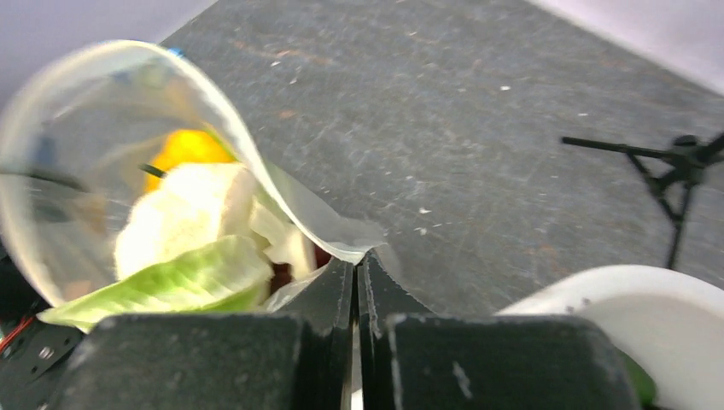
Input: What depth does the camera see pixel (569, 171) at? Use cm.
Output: about 42.0 cm
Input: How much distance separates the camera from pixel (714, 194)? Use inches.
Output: about 15.5 in
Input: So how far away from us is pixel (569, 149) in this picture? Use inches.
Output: about 17.0 in
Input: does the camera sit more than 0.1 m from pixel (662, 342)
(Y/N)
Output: Y
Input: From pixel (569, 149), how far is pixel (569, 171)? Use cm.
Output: about 2.9 cm
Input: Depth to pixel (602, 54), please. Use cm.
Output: about 47.9 cm
